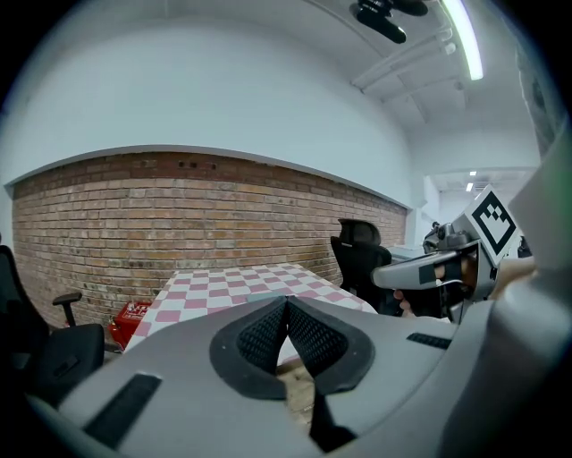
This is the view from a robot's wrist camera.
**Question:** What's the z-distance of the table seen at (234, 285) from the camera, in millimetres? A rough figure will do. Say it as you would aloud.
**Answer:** five hundred eighty-nine millimetres

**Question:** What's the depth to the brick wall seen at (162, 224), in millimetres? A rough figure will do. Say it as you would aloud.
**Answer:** six hundred nine millimetres

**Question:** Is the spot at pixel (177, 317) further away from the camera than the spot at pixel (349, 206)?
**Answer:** no

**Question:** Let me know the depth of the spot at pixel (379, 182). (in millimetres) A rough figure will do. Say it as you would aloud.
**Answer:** one thousand two hundred eighty-two millimetres

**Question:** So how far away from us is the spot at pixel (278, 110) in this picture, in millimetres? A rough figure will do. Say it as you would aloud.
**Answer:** seven hundred twenty-one millimetres

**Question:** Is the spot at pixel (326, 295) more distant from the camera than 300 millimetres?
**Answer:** yes

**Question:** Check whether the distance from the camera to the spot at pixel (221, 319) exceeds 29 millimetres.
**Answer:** yes

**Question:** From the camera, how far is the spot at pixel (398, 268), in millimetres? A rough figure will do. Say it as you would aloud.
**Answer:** one hundred twenty-five millimetres

